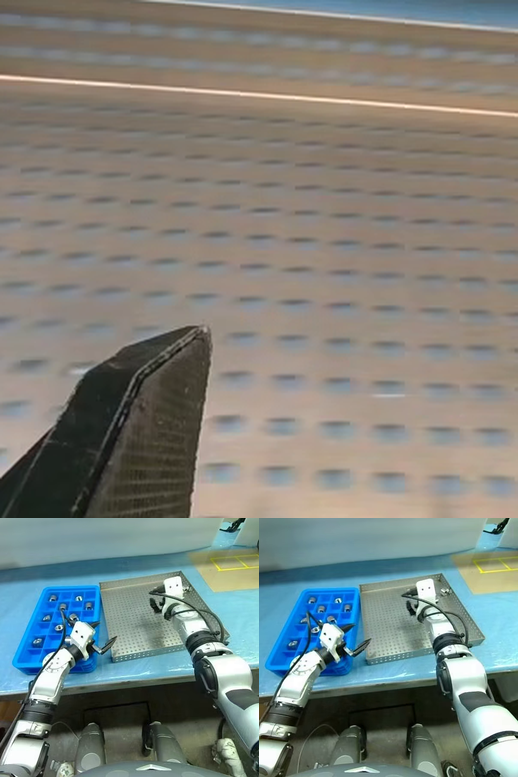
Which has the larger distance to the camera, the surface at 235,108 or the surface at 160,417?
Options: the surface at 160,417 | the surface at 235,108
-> the surface at 235,108
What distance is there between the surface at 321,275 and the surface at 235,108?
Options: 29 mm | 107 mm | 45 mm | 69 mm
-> 107 mm
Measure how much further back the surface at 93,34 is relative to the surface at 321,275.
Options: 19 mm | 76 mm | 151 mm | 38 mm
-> 76 mm
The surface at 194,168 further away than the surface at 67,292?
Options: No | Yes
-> Yes
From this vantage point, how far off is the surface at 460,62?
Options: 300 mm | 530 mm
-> 300 mm
